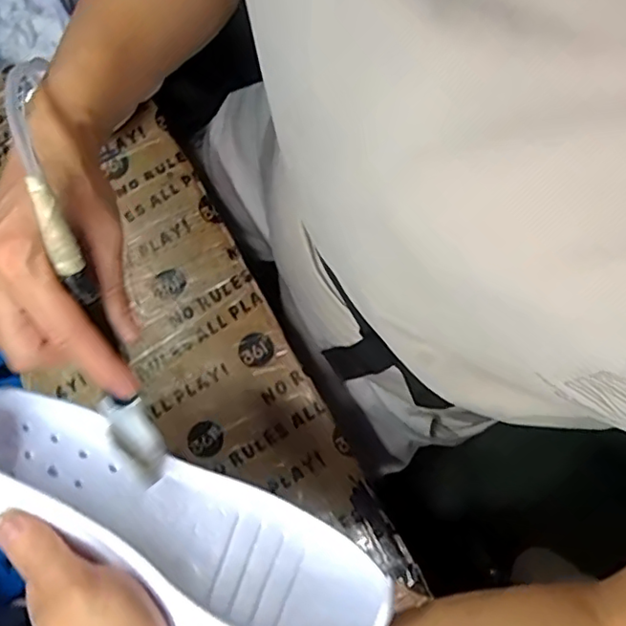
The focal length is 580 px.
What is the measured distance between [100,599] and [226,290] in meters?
0.323

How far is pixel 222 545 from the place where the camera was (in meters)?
0.345

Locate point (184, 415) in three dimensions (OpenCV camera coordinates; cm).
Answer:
(-12.1, 9.5, 54.9)

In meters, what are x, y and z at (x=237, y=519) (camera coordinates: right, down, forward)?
(-0.046, 0.123, 0.360)

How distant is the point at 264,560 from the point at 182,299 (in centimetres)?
28.4

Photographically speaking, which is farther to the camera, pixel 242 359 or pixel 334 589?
pixel 242 359

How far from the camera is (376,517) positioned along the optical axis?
53.5 cm

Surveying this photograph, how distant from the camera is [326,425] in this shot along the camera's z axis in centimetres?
55.3

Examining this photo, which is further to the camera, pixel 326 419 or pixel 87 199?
pixel 326 419

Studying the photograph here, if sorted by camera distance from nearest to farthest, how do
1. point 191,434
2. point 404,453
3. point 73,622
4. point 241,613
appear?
point 73,622 < point 241,613 < point 191,434 < point 404,453

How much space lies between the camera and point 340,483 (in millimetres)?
544

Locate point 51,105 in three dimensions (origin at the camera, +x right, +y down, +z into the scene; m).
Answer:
(-0.146, -0.115, 0.305)

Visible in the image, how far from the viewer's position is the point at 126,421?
0.328 m

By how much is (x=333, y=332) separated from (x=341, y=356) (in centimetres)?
2.1

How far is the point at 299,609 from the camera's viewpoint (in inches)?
12.68

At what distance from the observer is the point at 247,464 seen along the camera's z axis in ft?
1.787

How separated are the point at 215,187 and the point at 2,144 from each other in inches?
9.61

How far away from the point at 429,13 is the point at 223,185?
1.748 ft

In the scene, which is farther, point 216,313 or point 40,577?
point 216,313

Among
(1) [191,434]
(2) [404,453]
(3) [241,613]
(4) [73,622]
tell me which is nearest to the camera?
(4) [73,622]

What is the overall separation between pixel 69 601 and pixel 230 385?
0.288 meters

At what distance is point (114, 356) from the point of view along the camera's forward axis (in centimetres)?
29.3

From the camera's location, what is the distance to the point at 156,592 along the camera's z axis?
0.308 meters
